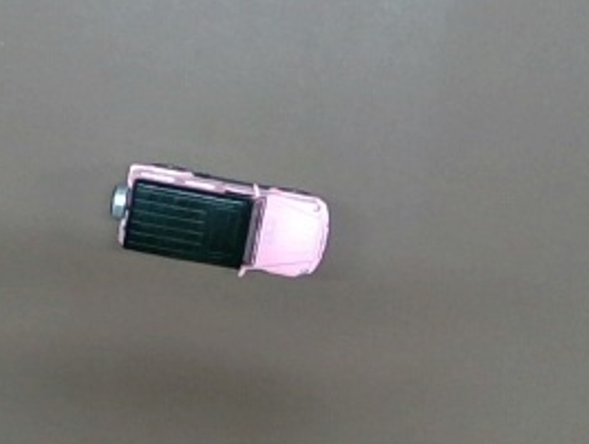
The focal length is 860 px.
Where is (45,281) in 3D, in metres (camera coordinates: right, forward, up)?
(-0.160, 0.538, -0.038)

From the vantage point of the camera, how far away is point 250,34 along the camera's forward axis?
0.53 meters

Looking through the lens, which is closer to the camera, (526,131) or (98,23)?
(98,23)

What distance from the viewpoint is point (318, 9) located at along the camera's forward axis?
52.6 cm

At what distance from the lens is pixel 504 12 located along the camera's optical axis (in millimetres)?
537

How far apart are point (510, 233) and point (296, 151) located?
0.484 ft

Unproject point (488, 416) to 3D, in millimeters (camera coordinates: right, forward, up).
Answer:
(126, 580, -127)

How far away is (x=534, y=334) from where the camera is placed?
573 millimetres

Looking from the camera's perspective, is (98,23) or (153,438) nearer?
(98,23)

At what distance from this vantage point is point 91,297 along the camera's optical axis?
543 mm

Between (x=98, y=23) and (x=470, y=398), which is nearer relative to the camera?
(x=98, y=23)

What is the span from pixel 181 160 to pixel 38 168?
0.297 feet

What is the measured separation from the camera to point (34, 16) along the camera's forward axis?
1.674ft

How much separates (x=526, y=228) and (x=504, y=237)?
0.01m

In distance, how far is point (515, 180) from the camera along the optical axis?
0.56 m

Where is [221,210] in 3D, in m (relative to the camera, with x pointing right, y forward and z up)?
(-0.043, 0.494, 0.007)

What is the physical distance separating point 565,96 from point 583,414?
21.0 centimetres

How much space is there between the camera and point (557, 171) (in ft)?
1.83

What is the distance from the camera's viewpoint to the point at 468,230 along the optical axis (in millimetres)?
558

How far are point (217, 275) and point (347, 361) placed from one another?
0.335ft

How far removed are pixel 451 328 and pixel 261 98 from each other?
0.633 ft
